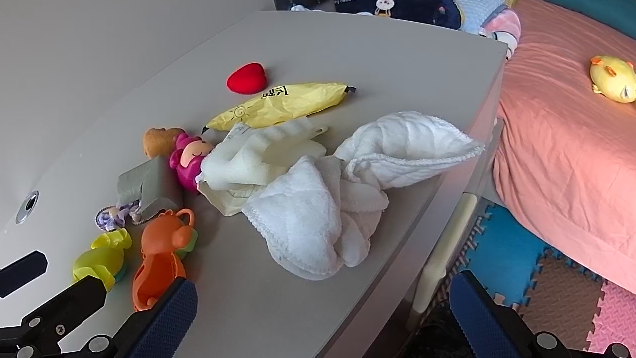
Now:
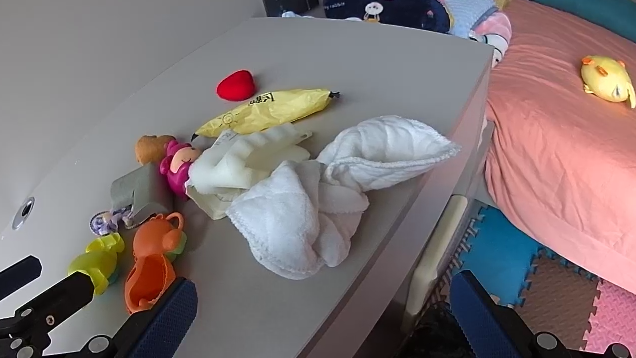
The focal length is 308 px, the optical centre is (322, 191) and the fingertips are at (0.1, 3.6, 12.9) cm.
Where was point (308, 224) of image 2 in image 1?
[331, 223]
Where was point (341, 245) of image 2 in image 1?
[362, 244]
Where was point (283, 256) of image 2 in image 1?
[305, 256]
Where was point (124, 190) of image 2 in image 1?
[131, 184]
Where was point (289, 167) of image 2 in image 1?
[310, 163]
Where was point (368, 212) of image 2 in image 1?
[388, 210]
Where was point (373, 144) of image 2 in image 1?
[394, 141]
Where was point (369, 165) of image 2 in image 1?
[393, 162]
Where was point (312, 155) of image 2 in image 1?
[328, 150]
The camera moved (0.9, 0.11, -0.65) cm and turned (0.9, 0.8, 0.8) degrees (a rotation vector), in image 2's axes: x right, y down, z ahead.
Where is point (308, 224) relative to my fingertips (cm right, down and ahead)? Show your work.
Match in image 1: (331, 223)
Lens distortion: small
Without the rotation = (331, 223) rotated by (-0.9, -0.8, -0.8) degrees = (327, 228)
Parallax in x = 327 - 308 = 19 px
Pixels from centre = 327 - 322 = 5 px
Depth = (focal length * move right - pixels from centre * move ahead) / parallax = (308 * 0.9 - 5 * (-0.65)) / 19 = (277.2 - (-3.25)) / 19 = 280.45 / 19 = 14.8 cm
Right of the camera = (x - centre x) * depth / focal length = (308 - 322) * 14.8 / 308 = -0.7 cm
Down from the camera = (y - centre y) * depth / focal length = (224 - 191) * 14.8 / 308 = 1.6 cm
From the fingertips = (right, down, depth) - fingertips = (-0.7, 1.6, 14.8) - (0.1, 3.6, 12.9) = (-0.8, -2.0, 1.9) cm
Between the fingers? no
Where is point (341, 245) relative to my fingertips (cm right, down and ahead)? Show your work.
Match in image 1: (362, 244)
Lens distortion: small
Without the rotation = (362, 244) rotated by (-0.9, -0.8, -0.8) degrees = (359, 248)
Parallax in x = 359 - 341 = 18 px
Pixels from centre = 359 - 322 = 37 px
Depth = (focal length * move right - pixels from centre * move ahead) / parallax = (308 * 0.9 - 37 * (-0.65)) / 18 = (277.2 - (-24.05)) / 18 = 301.25 / 18 = 16.7 cm
Right of the camera = (x - centre x) * depth / focal length = (341 - 322) * 16.7 / 308 = 1.0 cm
Down from the camera = (y - centre y) * depth / focal length = (245 - 191) * 16.7 / 308 = 2.9 cm
From the fingertips = (right, down, depth) - fingertips = (1.0, 2.9, 16.7) - (0.1, 3.6, 12.9) = (0.9, -0.7, 3.8) cm
Between the fingers? no
